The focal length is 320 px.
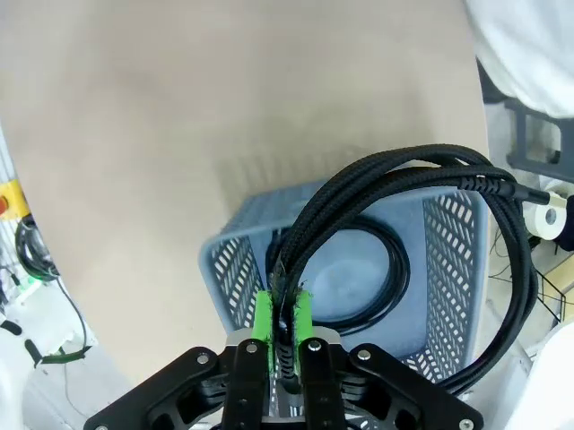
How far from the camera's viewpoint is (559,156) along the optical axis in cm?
112.8

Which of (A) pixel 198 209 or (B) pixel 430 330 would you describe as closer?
(A) pixel 198 209

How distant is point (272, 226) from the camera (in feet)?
0.750

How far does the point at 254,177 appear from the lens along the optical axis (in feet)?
1.115

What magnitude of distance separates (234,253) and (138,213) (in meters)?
0.143

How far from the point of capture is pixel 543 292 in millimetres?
1292

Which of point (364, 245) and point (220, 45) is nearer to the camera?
point (220, 45)

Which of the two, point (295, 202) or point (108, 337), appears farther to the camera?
point (108, 337)

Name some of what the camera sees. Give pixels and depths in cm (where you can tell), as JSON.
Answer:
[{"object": "cable", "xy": [416, 180]}, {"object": "basket", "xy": [448, 243], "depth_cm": 29.2}]

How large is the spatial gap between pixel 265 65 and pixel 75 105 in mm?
229

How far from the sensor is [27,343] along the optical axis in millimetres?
442

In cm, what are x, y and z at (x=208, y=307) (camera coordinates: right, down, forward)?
(-10.3, 11.3, 40.6)

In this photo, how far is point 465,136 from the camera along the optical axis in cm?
31.4

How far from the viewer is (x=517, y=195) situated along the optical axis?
0.131 meters

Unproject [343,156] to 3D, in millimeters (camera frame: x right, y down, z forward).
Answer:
(58, -68, 329)

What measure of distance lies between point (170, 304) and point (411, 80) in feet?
1.307

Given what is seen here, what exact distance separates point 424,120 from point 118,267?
0.412 m

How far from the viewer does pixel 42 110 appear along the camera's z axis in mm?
308
